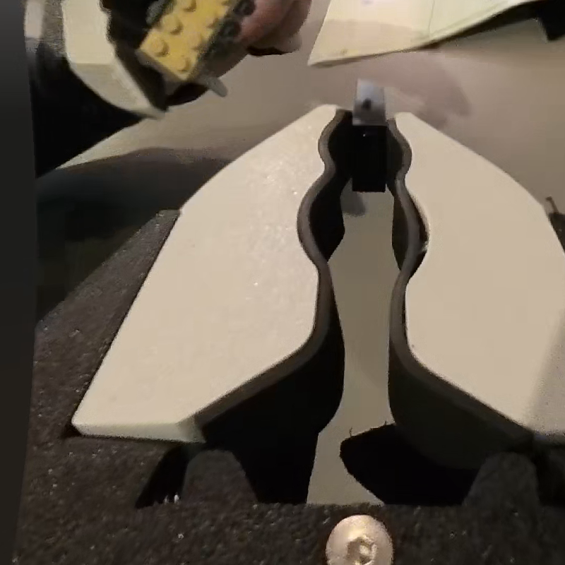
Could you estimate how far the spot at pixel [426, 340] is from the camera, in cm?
7.5 centimeters.
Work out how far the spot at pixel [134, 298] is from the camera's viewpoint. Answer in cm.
8.4 centimeters.
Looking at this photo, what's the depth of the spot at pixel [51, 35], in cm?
21.3 centimeters.
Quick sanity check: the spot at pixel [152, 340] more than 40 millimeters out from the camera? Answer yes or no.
Yes.
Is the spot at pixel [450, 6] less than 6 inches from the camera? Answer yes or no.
No.
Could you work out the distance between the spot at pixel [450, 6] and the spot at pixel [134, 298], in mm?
302 millimeters.
